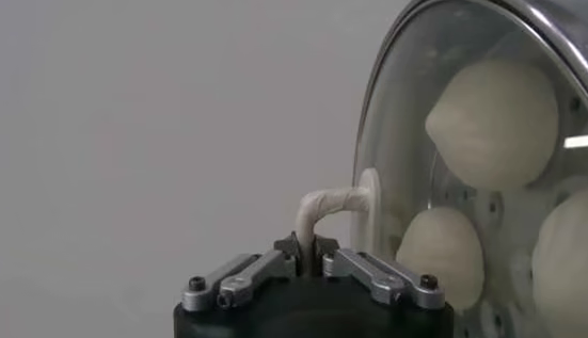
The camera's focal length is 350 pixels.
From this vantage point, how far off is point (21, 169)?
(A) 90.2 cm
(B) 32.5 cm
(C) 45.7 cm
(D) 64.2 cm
(C) 45.7 cm
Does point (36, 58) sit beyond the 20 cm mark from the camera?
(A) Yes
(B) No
(A) Yes
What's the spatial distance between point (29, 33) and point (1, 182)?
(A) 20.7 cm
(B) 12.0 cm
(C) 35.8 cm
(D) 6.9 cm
(A) 20.7 cm
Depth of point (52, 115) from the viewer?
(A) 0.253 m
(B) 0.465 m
(B) 0.465 m
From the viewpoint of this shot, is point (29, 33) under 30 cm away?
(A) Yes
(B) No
(B) No
